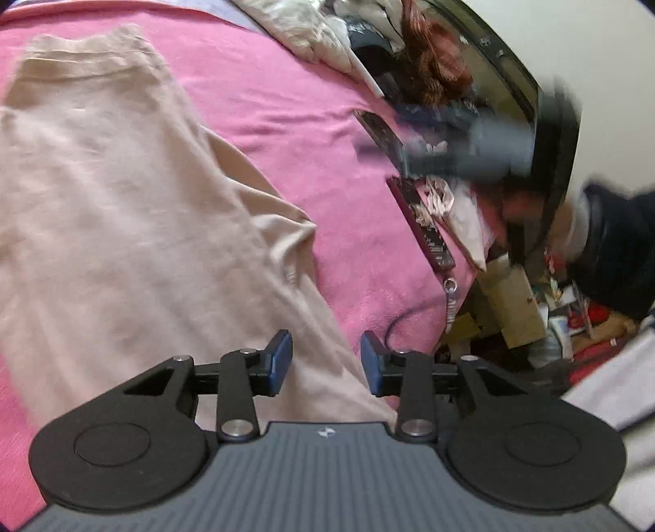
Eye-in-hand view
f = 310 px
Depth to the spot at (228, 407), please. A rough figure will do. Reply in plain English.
Looks like 69 mm.
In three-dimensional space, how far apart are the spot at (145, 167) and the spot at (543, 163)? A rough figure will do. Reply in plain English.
About 273 mm apart.
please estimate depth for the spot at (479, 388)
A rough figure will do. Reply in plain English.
Somewhere near 74 mm.
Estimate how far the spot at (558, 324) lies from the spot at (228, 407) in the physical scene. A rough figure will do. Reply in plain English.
Estimated: 1409 mm.
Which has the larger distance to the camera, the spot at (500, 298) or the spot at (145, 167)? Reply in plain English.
The farther one is the spot at (500, 298).
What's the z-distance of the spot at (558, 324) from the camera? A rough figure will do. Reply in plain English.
Roughly 1034 mm.
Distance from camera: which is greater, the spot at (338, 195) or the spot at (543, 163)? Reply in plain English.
The spot at (338, 195) is further away.
